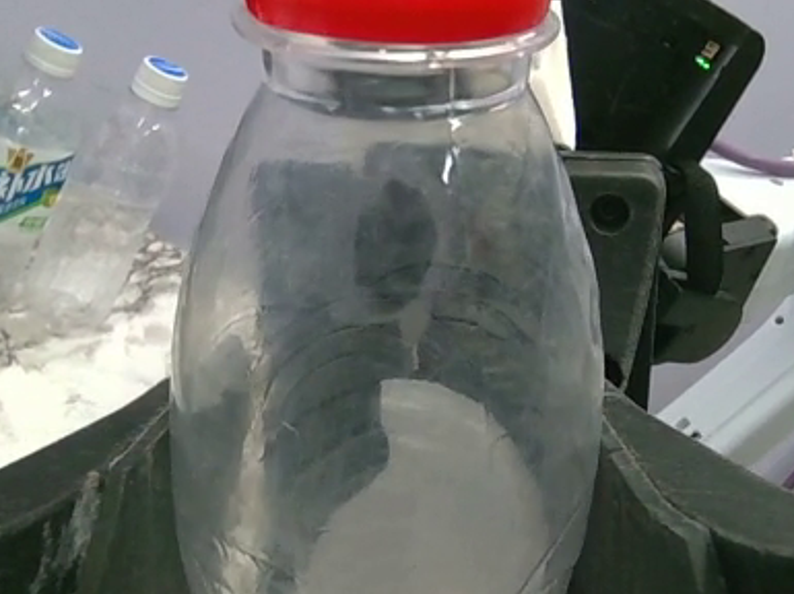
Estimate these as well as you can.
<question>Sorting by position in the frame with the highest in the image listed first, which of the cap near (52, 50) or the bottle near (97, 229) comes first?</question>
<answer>the cap</answer>
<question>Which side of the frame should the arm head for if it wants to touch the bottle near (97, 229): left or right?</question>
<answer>left</answer>
